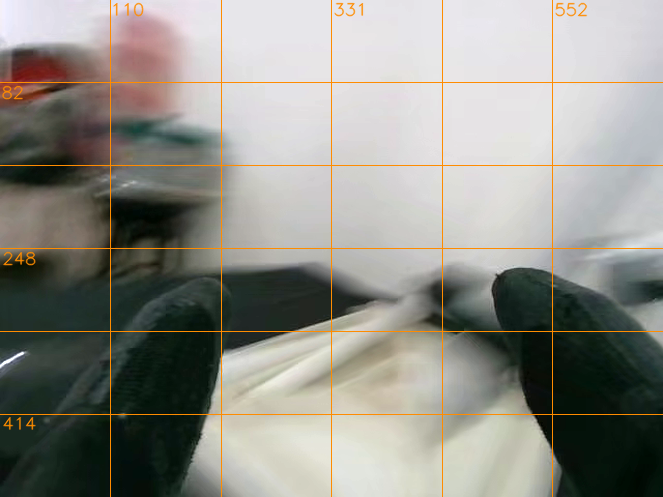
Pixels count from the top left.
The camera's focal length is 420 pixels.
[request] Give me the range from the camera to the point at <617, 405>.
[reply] Roughly 6.2 cm
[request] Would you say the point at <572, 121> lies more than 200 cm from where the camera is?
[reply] No
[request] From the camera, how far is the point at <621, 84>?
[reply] Roughly 80.3 cm
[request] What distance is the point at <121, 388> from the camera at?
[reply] Roughly 6.1 cm
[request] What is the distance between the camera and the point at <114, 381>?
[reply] Roughly 6.2 cm
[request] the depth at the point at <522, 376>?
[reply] Roughly 8.5 cm
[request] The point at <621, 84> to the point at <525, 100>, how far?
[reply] Roughly 16.5 cm
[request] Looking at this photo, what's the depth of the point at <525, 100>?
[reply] Roughly 86.2 cm
